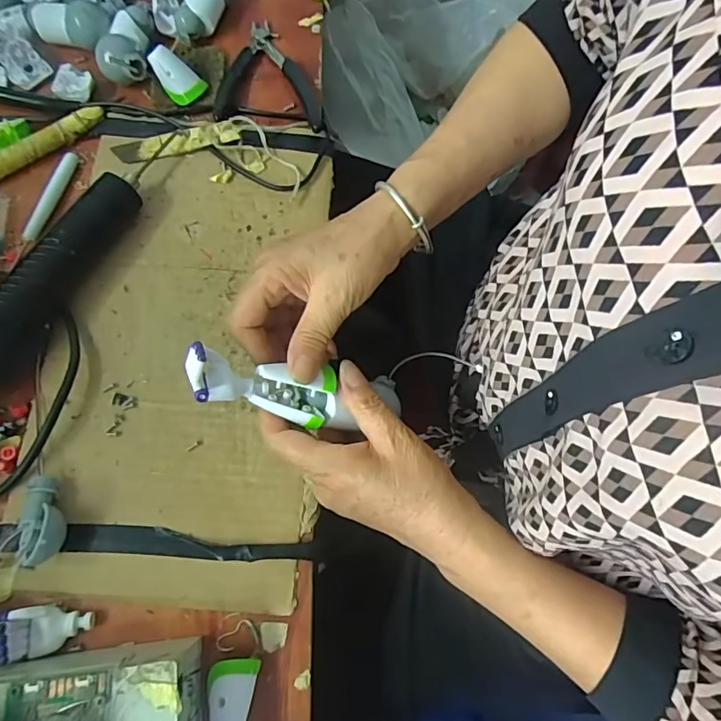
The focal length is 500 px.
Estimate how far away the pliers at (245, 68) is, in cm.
42.3
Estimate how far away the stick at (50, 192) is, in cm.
38.5
